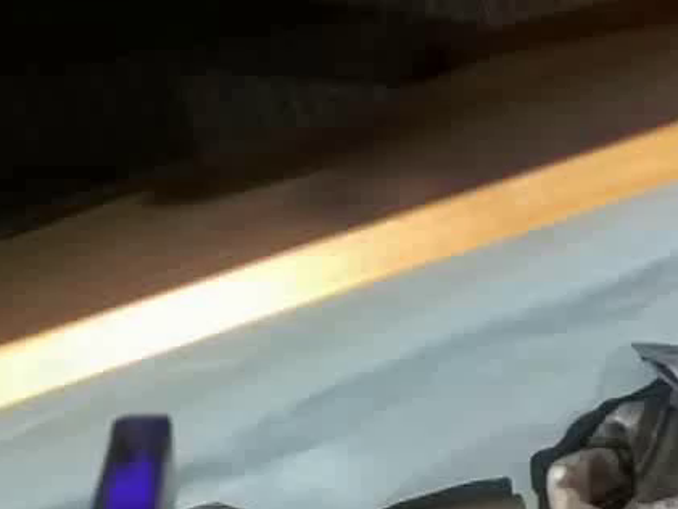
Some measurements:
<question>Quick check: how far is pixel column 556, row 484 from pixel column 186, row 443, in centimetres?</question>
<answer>17.2 centimetres.</answer>
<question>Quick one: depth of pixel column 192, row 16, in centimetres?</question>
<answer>111.4 centimetres.</answer>
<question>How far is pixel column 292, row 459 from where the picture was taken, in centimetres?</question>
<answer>53.2 centimetres.</answer>
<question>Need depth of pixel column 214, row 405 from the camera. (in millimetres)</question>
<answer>521 millimetres.</answer>
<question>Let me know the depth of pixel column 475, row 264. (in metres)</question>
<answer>0.534 metres.</answer>
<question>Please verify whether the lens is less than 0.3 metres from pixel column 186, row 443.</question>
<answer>No.</answer>
